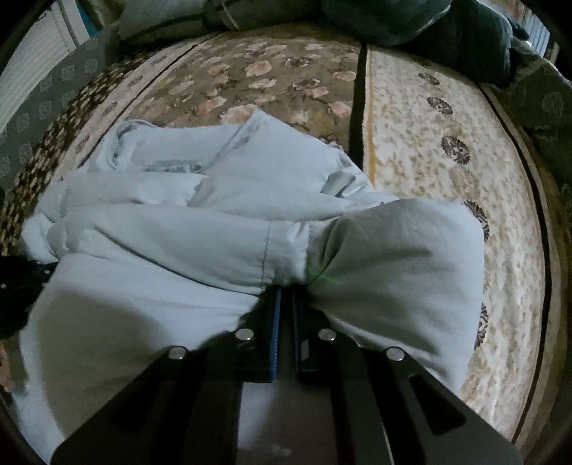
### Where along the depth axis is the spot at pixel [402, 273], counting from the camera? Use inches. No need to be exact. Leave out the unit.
3

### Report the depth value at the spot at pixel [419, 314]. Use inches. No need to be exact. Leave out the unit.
3

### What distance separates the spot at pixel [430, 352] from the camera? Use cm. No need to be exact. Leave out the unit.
7

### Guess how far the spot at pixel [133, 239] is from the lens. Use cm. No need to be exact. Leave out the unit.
10

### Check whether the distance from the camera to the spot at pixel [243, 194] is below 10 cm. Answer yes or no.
No

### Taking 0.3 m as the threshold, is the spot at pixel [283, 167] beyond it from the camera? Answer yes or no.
No

